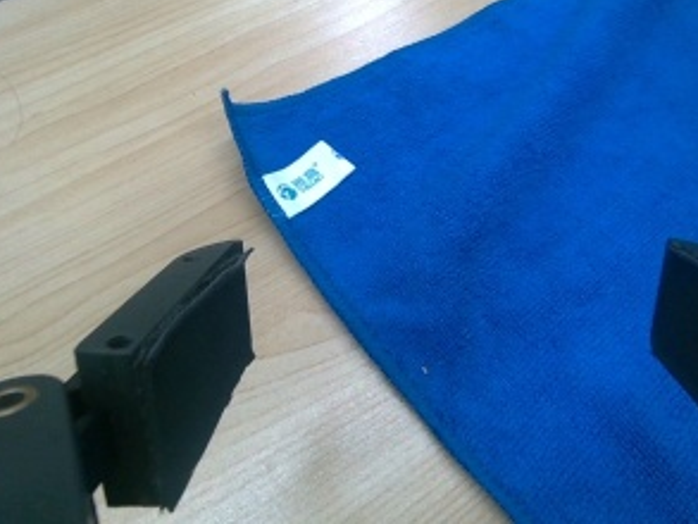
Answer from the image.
Should the operator aim the camera further left or right to frame the blue terry cloth at 653,103 in the middle?
(1) left (2) right
Answer:
2
Suppose the image were accidentally flipped left-to-right. On which side of centre would the blue terry cloth at 653,103 then be, right or left?
(1) left (2) right
Answer:
1
